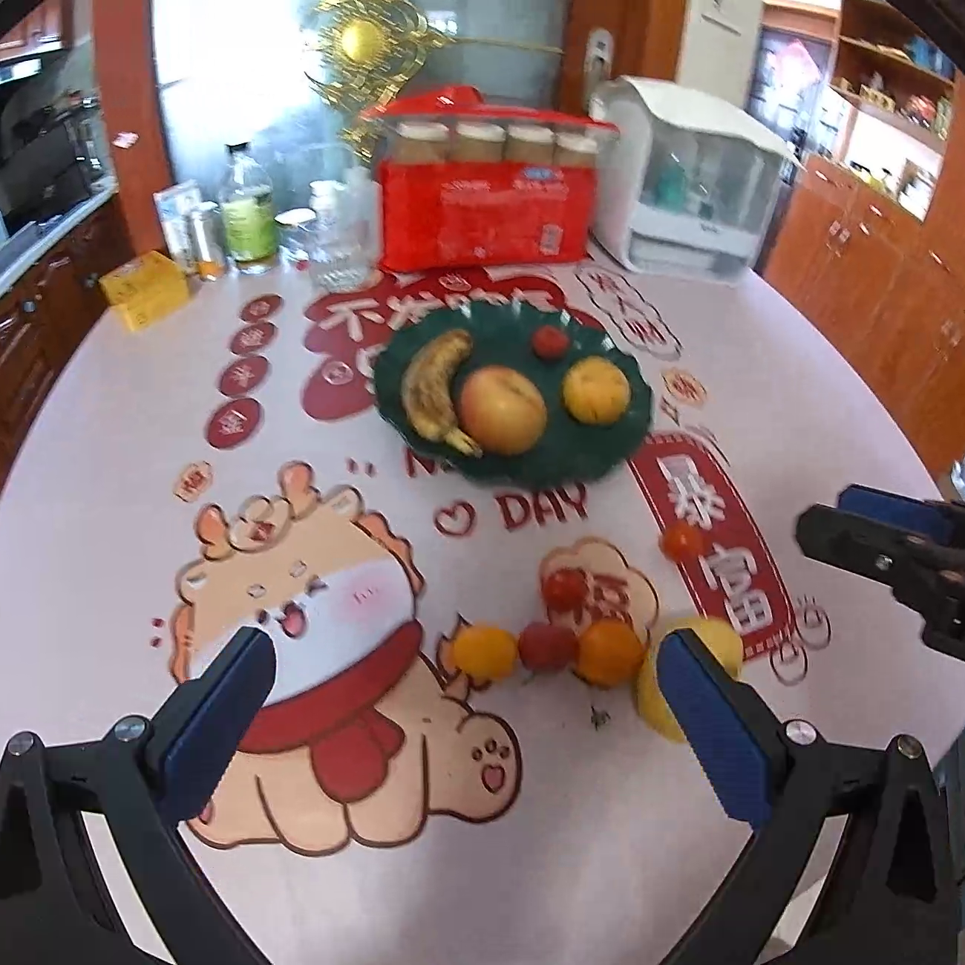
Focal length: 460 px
Check whether the width of the yellow citrus at column 596, row 390 is under 3 cm. Return JSON.
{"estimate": false}
For a two-finger grasp, how wide is the apple at column 502, row 408, in cm? No need to be exact. Return JSON.
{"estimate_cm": 7}
Find the distance between the white dispenser box at column 692, row 193 and the camera. Give it in cm. No need to be exact. Return JSON.
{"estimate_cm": 46}
nearer the camera? the apple at column 502, row 408 or the yellow box at column 144, row 290
Return JSON.
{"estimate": "apple"}
Which is further into the scene, the small red fruit at column 549, row 341 or the banana at column 429, row 383? Return JSON.
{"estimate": "small red fruit"}
